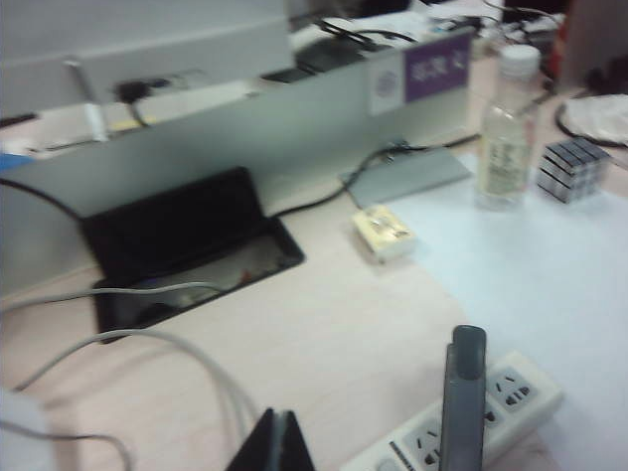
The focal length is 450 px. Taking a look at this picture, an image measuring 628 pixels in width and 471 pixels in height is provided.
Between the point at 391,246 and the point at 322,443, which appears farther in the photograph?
the point at 391,246

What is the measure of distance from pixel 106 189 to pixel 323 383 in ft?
1.19

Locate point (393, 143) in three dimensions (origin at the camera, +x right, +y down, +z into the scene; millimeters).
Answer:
(129, -148, 726)

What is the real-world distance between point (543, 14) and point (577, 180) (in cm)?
49.1

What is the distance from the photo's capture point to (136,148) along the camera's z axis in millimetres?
561

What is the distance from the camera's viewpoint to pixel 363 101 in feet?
2.15

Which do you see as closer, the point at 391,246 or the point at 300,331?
the point at 300,331

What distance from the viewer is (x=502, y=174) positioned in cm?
56.8

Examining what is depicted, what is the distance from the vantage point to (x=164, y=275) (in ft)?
1.95

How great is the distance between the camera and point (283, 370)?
466 mm

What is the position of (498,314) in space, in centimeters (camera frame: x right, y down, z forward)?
(19.8, 8.5, 48.3)

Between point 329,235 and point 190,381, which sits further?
point 329,235

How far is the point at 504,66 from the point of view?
0.50m

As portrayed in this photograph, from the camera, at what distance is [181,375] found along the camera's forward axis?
477 millimetres

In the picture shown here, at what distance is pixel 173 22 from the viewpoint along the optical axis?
63.7 centimetres

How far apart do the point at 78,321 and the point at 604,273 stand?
0.62 m

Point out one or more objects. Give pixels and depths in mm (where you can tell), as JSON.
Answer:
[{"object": "pale button", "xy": [385, 467]}, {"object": "power strip", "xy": [518, 388], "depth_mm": 382}, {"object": "open black cable box", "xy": [181, 246]}]

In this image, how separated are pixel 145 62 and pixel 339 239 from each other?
378 millimetres
